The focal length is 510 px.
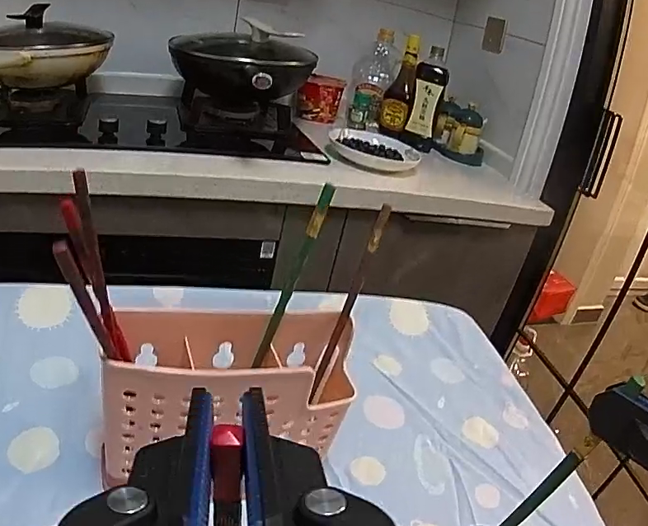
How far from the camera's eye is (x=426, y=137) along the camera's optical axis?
1.227 meters

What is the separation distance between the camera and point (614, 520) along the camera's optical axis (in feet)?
4.434

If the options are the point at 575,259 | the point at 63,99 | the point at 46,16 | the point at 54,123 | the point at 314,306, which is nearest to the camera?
the point at 314,306

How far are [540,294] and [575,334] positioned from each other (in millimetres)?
1256

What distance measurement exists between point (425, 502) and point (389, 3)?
131.4cm

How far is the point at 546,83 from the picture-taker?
1069 mm

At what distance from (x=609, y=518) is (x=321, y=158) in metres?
1.486

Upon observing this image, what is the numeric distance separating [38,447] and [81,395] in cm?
7.3

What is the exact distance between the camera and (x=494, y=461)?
483 mm

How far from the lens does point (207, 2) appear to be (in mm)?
1159

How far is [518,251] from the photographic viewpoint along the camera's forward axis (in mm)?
1144

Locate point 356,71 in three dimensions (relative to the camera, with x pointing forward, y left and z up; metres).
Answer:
(1.358, -0.106, 0.534)

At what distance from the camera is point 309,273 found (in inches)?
38.62

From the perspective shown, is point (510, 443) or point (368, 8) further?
point (368, 8)

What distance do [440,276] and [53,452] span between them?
2.923 feet

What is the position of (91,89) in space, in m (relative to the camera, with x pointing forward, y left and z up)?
(1.146, 0.580, 0.453)

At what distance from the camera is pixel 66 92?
38.27 inches

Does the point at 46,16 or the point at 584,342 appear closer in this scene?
the point at 46,16

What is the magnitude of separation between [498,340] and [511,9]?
2.871 ft

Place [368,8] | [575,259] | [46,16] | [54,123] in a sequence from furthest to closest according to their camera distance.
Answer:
[575,259] → [368,8] → [46,16] → [54,123]

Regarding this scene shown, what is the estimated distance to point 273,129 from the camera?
1.041 m

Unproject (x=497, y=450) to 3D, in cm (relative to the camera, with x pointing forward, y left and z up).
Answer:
(49.8, -19.3, -19.6)

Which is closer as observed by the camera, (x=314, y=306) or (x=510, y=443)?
(x=510, y=443)
